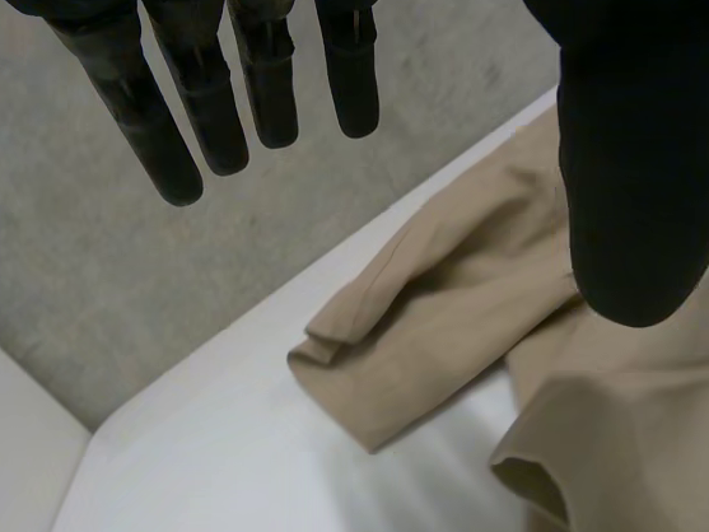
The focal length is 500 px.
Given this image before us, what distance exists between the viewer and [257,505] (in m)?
0.33

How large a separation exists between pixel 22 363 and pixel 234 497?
47.0 centimetres

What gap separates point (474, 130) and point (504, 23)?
0.16m

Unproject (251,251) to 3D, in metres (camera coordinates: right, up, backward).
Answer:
(-0.146, 0.021, -0.707)

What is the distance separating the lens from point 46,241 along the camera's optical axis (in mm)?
632

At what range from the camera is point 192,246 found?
683 mm

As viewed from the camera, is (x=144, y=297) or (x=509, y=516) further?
(x=144, y=297)

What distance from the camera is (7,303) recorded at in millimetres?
634

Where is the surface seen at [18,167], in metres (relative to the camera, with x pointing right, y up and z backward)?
(-0.410, 0.120, -0.605)

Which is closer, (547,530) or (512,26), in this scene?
(547,530)

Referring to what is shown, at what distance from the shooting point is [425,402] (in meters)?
0.31

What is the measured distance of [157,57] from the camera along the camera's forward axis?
624 mm

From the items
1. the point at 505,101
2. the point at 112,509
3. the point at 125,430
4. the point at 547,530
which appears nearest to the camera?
the point at 547,530

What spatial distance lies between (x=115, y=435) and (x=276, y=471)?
365mm

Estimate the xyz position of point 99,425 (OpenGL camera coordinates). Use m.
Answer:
(-0.360, -0.226, -0.698)

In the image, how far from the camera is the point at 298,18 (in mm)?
661

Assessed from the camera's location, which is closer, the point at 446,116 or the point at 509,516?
the point at 509,516

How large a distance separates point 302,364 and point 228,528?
14.7 cm

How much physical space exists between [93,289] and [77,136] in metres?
0.20

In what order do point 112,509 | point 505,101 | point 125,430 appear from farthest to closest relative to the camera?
point 505,101
point 125,430
point 112,509

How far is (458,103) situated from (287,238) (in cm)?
32.5

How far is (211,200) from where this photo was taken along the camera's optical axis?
2.223 ft

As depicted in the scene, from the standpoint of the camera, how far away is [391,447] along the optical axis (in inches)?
11.83
